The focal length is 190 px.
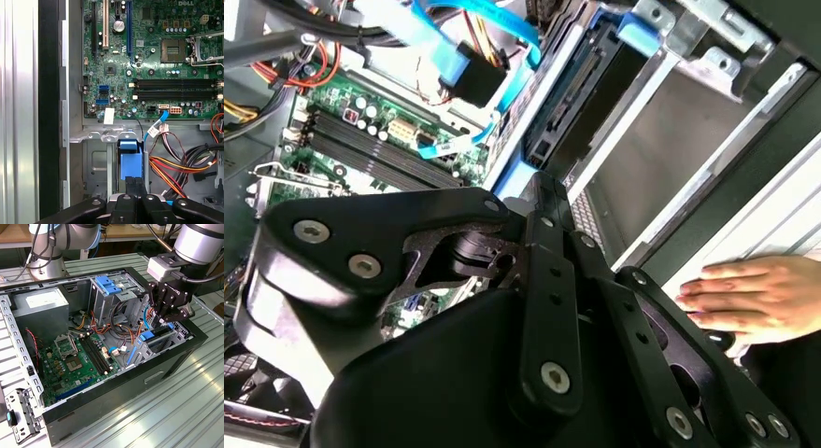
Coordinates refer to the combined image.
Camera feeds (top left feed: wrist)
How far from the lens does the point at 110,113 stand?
0.878ft

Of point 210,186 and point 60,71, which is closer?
point 60,71

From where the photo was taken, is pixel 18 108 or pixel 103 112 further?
pixel 18 108

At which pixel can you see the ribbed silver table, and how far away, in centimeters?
(15, 140), 35.7 centimeters

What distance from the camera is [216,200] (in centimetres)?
31.6

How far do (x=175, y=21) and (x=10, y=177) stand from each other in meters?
0.415

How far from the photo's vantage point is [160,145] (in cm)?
32.7

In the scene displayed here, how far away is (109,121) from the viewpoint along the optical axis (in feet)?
0.861

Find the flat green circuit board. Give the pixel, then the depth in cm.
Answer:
[150,61], 32.1 cm

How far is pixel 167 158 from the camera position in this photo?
324 mm

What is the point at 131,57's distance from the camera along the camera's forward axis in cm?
31.3

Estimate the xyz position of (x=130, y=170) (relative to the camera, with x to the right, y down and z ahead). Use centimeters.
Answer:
(1.8, 5.8, 18.1)

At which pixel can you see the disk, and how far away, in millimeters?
(131,161), 181 millimeters

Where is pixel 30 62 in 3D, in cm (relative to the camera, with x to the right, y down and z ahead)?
(-15.3, -9.4, 35.6)

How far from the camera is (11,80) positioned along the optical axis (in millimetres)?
359

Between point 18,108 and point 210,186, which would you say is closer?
point 210,186

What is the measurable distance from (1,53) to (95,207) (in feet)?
1.203

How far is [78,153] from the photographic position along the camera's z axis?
0.310m

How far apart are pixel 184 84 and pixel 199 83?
0.089 ft

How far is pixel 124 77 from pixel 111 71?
0.99 inches
